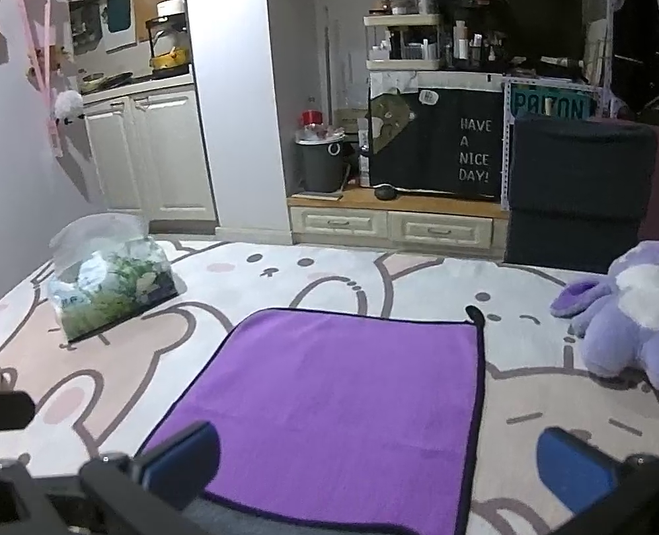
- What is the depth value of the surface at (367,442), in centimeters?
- 40.3 centimeters
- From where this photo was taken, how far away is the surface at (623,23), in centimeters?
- 145.7 centimeters
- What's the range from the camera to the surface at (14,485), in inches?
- 2.8 inches
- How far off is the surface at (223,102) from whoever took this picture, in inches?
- 88.6 inches
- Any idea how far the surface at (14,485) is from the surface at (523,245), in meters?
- 1.299 meters
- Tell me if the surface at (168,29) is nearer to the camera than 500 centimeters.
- yes
